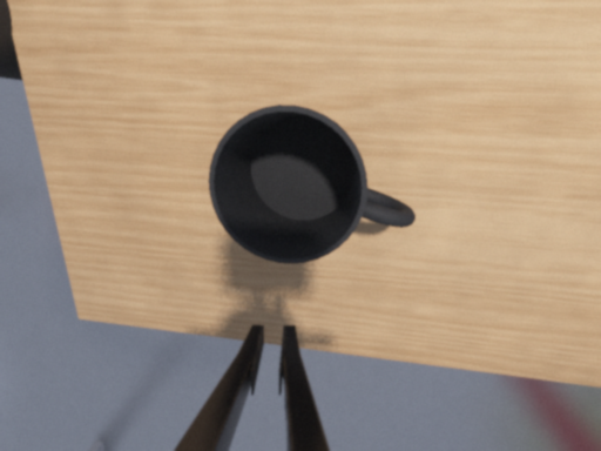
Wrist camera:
How much distance lies between the mug at 294,186 and the point at 521,446, point to point? Tell me briefly.
Answer: Around 170 centimetres.
need distance the point at 506,73 to the point at 356,27
Tell me briefly.
Answer: They're about 10 centimetres apart.
what depth is the mug at 294,186 at
Tell me briefly.
Answer: Close to 23 centimetres.
How much distance separates the camera from the point at 191,49? Tell me briefly.
Answer: It's about 21 centimetres away.
How far off is the point at 106,126 from whoever took this picture? Tell me briefly.
Answer: 24 centimetres, roughly.
Which is nearer to us in this shot, the point at 506,73 or the point at 106,254? Tell me briefly.
Answer: Closer: the point at 506,73
depth from camera for the point at 356,27
Tell me briefly.
Answer: Looks like 20 centimetres.
